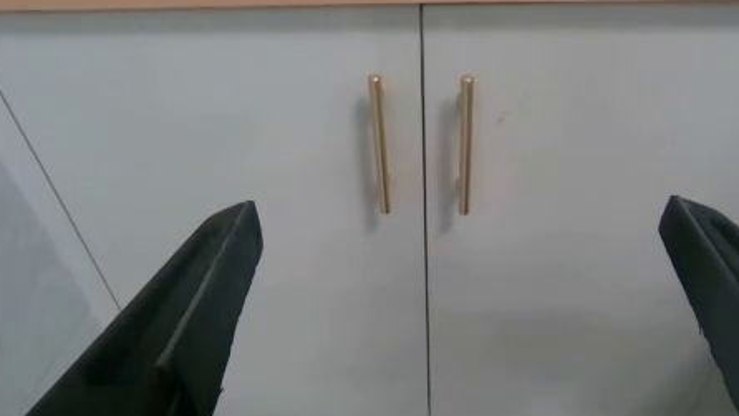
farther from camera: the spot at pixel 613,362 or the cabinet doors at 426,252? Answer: The spot at pixel 613,362.
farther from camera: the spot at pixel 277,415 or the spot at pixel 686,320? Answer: The spot at pixel 277,415.
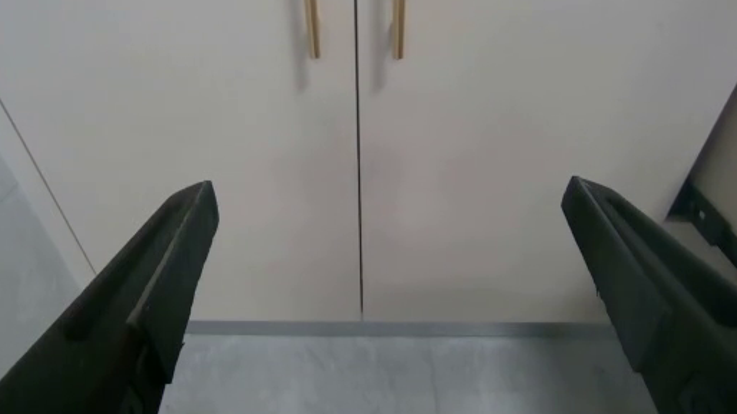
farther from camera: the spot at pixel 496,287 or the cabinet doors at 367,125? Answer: The spot at pixel 496,287.
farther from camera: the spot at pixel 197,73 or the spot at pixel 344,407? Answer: The spot at pixel 344,407.
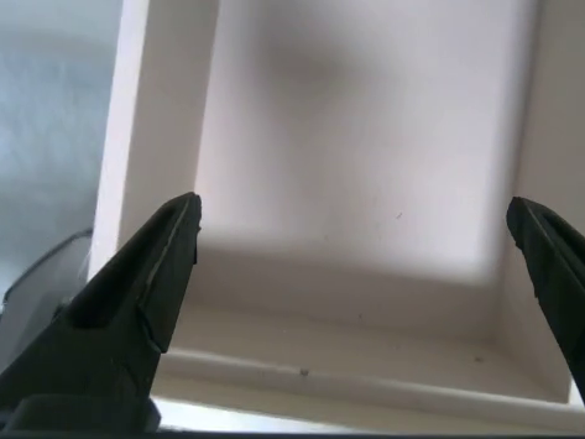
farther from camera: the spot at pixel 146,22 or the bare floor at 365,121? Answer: The bare floor at 365,121.
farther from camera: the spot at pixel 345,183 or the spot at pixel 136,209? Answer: The spot at pixel 345,183.
